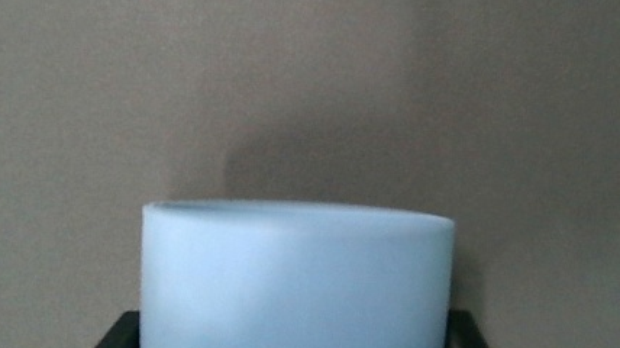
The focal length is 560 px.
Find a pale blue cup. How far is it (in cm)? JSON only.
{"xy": [294, 316], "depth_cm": 10.8}
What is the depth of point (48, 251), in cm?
18.6
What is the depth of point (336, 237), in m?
0.109
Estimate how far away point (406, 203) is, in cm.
18.3
